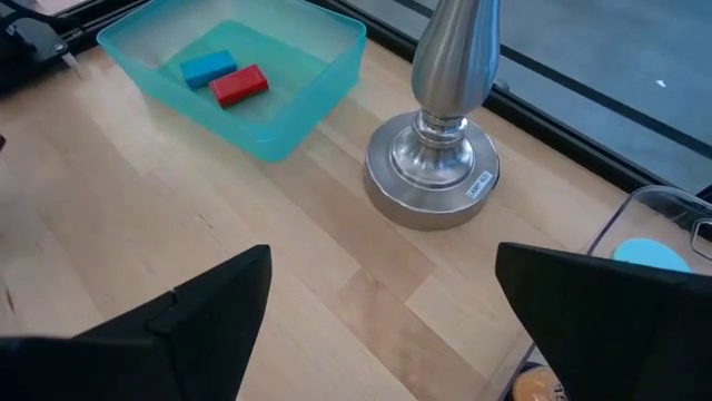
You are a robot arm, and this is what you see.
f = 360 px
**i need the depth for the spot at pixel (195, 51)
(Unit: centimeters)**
48.6

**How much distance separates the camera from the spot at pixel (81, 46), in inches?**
19.1

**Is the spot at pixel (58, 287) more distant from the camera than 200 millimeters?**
Yep

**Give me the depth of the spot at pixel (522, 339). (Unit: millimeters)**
293

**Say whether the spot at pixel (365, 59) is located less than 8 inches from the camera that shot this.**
Nope

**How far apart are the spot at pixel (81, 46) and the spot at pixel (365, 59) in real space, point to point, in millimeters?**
384

